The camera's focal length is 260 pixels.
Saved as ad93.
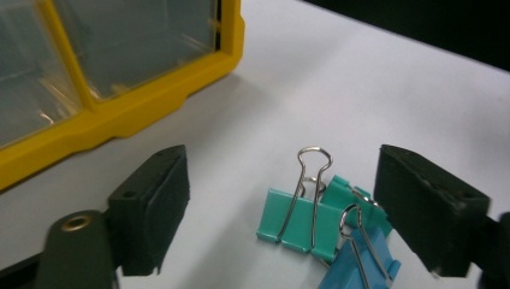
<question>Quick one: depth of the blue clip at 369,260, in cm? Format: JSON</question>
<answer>{"value_cm": 12.5}</answer>
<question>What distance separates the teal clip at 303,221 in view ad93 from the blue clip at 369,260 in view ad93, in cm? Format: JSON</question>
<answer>{"value_cm": 3.5}</answer>
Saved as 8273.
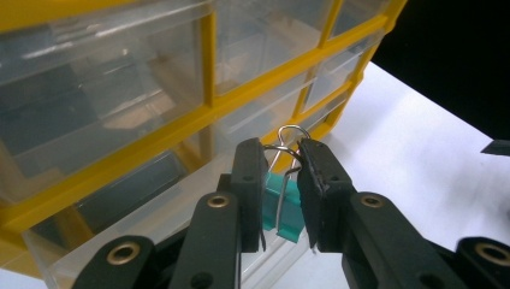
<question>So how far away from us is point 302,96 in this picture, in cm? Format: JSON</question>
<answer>{"value_cm": 28.0}</answer>
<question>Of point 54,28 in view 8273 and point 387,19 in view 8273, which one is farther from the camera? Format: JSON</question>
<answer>{"value": "point 387,19 in view 8273"}</answer>
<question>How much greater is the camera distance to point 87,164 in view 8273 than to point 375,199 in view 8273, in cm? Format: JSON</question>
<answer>{"value_cm": 6.3}</answer>
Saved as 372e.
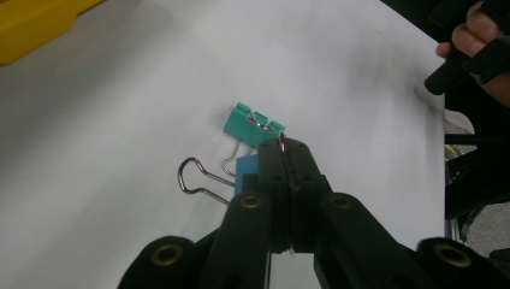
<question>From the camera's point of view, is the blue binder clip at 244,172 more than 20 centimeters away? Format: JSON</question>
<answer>{"value": false}</answer>
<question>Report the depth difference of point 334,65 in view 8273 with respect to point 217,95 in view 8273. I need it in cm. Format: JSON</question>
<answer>{"value_cm": 7.8}</answer>
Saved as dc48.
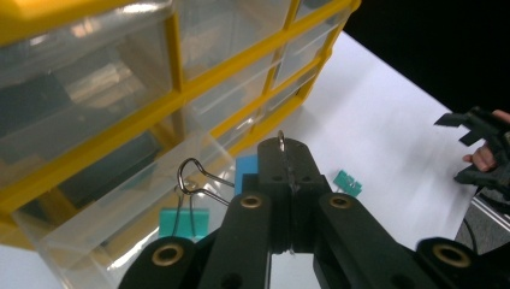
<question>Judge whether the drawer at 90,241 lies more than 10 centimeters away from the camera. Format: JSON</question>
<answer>{"value": true}</answer>
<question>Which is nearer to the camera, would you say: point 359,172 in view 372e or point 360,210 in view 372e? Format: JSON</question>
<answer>{"value": "point 360,210 in view 372e"}</answer>
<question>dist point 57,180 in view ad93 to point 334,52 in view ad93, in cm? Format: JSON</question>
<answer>{"value_cm": 30.1}</answer>
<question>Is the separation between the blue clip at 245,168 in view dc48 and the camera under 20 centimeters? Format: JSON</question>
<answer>{"value": true}</answer>
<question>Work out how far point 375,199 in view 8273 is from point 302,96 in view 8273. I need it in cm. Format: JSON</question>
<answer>{"value_cm": 21.8}</answer>
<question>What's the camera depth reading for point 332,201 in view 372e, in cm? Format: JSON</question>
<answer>{"value_cm": 7.3}</answer>
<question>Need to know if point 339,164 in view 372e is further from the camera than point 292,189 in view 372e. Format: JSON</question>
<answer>{"value": true}</answer>
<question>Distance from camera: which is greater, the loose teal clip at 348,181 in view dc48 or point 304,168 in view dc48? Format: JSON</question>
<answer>{"value": "loose teal clip at 348,181 in view dc48"}</answer>
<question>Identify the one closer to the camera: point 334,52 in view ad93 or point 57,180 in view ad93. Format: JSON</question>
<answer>{"value": "point 57,180 in view ad93"}</answer>
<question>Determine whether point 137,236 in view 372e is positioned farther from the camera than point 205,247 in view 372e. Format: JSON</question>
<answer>{"value": true}</answer>
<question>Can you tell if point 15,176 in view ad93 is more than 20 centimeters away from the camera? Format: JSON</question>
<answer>{"value": false}</answer>
